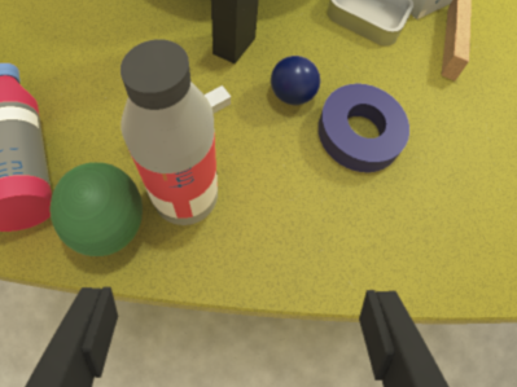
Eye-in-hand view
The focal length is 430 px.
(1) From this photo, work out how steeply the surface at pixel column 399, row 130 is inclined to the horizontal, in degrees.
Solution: 0
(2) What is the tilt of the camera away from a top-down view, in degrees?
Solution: 22
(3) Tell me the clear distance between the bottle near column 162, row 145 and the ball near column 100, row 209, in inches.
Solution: 0.2
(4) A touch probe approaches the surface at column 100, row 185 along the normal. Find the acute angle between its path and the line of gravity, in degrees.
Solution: 22
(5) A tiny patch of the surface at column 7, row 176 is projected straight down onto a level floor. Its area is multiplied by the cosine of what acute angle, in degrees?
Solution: 17
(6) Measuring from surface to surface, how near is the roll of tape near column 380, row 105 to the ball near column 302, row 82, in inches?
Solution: 0.4
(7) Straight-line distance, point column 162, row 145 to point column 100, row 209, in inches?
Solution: 2.8
